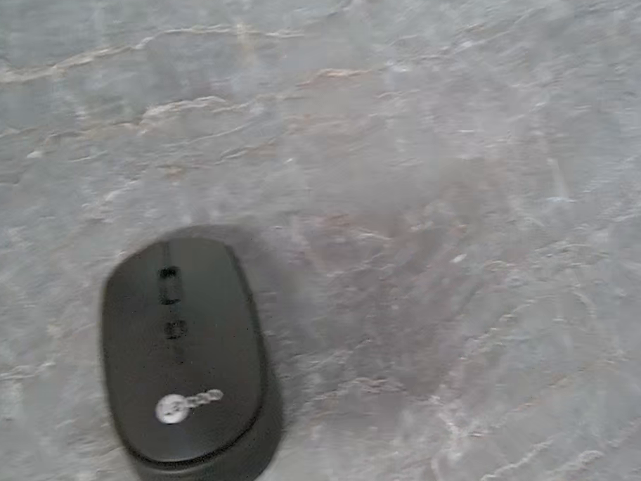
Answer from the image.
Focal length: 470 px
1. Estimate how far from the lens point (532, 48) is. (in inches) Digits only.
11
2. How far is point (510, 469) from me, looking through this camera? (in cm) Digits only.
19
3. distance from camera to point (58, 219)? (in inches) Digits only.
9
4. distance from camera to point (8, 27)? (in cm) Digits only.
26
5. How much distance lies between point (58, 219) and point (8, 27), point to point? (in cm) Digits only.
10
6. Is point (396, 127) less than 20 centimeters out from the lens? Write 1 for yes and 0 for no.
0
